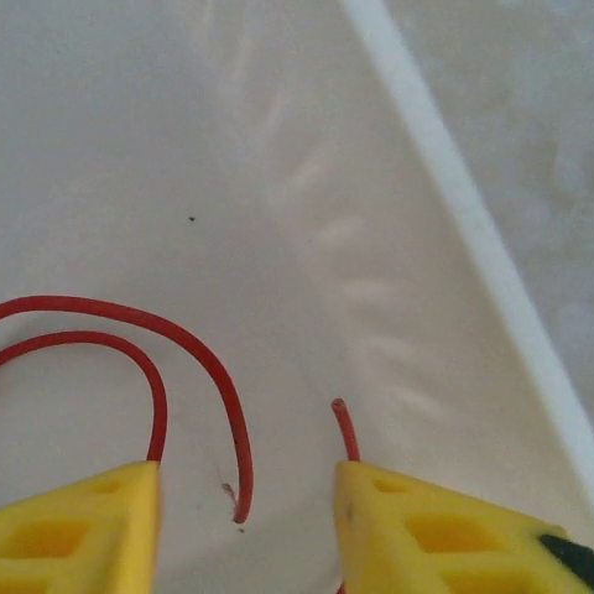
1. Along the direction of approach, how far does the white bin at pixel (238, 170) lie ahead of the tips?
0.06 m
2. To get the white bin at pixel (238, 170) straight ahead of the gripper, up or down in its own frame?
up
